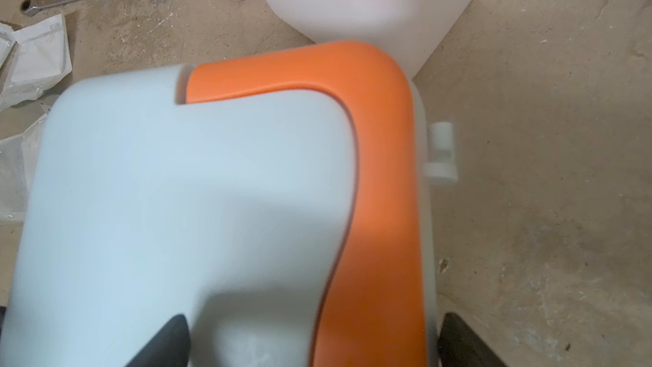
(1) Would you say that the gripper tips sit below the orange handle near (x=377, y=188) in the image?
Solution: yes
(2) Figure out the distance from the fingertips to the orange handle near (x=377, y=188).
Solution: 0.045 m
